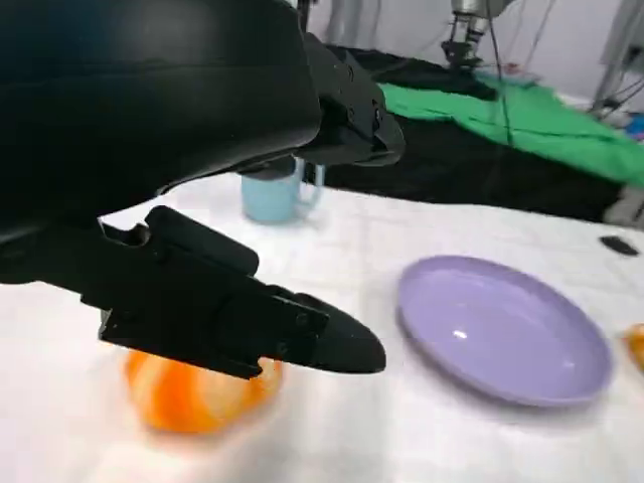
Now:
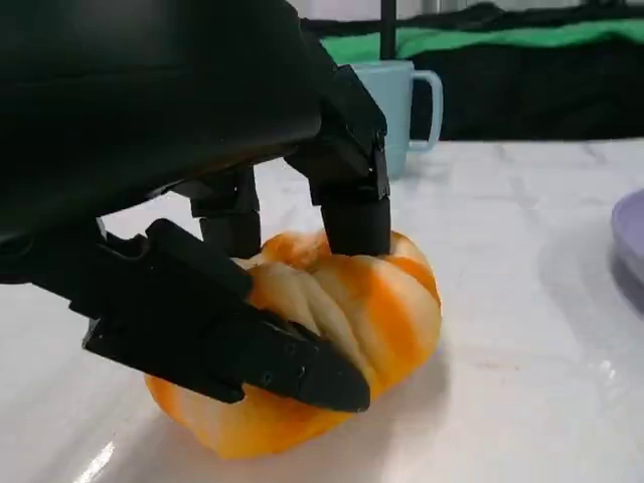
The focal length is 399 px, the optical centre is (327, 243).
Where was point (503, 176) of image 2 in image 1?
[358, 227]
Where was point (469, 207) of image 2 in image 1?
[332, 252]
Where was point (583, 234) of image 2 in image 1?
[392, 279]
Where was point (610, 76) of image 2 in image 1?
[445, 145]
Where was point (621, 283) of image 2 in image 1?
[401, 312]
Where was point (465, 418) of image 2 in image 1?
[310, 383]
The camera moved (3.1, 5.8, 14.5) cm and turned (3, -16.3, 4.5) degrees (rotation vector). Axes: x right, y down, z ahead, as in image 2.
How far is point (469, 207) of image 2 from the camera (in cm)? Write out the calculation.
Same point in image 1: (332, 252)
Lens distortion: small
Corrected for the turn = (332, 252) rotated by (-3, 16.3, -4.5) degrees = (451, 269)
Disparity in y = 269 - 207 = 62 px
Pixels from centre = 269 - 243 = 26 px
Depth = (focal length × move down - pixels from centre × move ahead) / disparity = (399 × 5.8 - 26 × 14.5) / 62 = (2314.2 - 377) / 62 = 1937.2 / 62 = 31.2 cm
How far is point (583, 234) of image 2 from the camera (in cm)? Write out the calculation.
Same point in image 1: (392, 279)
Lens distortion: small
Corrected for the turn = (392, 279) rotated by (-3, 16.3, -4.5) degrees = (522, 294)
Disparity in x = 522 - 583 = -61 px
Pixels from centre = 522 - 327 = 195 px
Depth = (focal length × move right - pixels from centre × move ahead) / disparity = (399 × 3.1 - 195 × 14.5) / (-61) = (1236.9 - 2827.5) / (-61) = -1590.6 / (-61) = 26.1 cm
